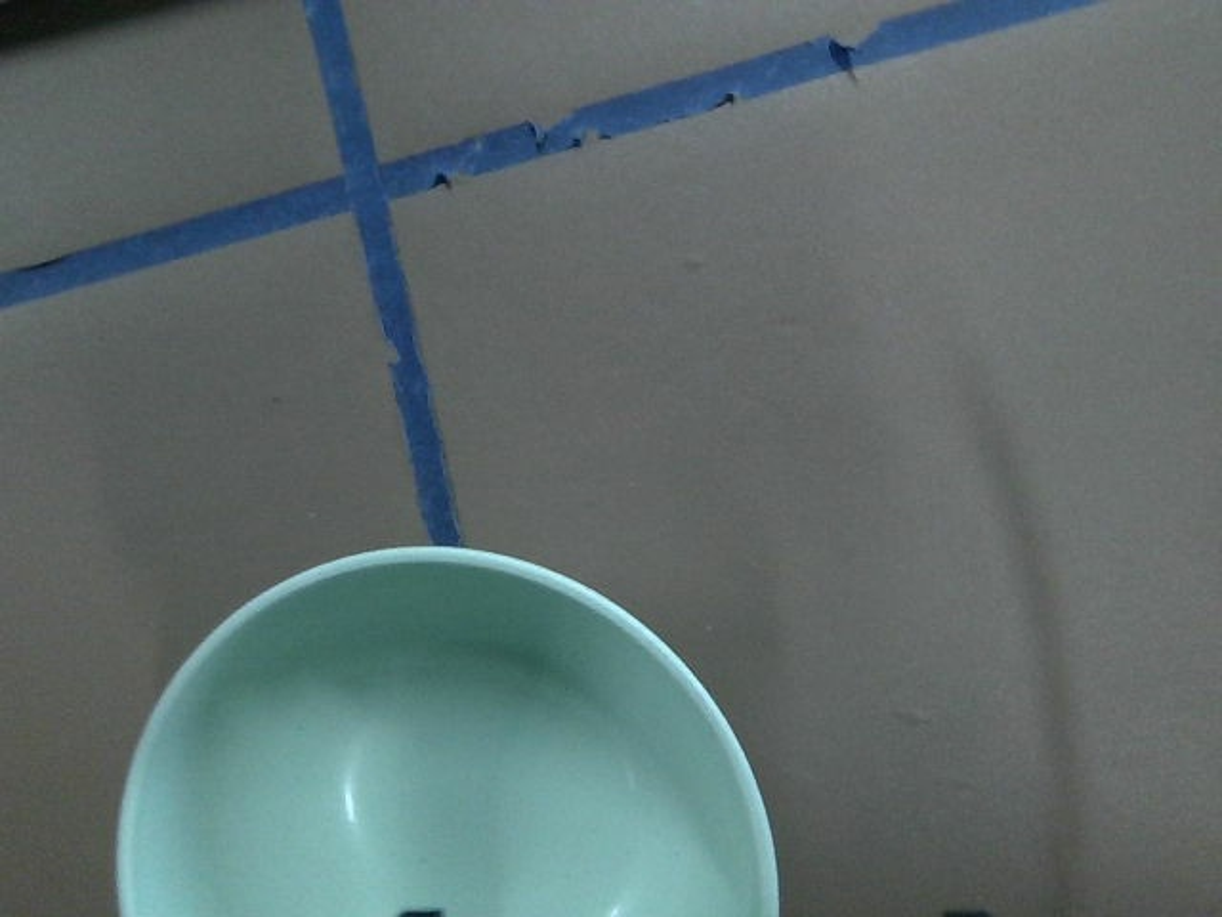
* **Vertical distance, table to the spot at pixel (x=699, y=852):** 2.2 cm
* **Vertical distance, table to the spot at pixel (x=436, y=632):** 2.1 cm
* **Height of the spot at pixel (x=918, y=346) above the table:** 0.0 cm
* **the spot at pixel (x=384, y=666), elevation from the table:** 1.9 cm
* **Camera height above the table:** 22.5 cm
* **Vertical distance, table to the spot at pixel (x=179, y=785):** 4.6 cm
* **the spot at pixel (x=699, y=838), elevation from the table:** 2.2 cm
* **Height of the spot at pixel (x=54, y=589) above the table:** 0.0 cm
